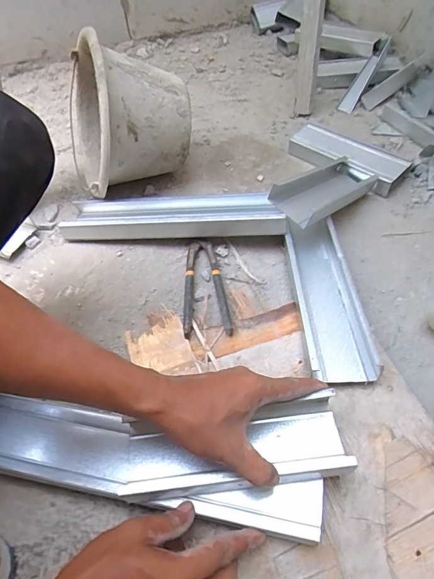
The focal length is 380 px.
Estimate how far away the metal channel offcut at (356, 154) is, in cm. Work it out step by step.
Edges: (292, 135), (399, 180)
Physical size: about 22.1 cm
Apparent size = sqrt((399 - 292)^2 + (180 - 135)^2) = 116 px
Depth = focal length * physical size / apparent size = 380 * 22.1 / 116 = 72.4 cm
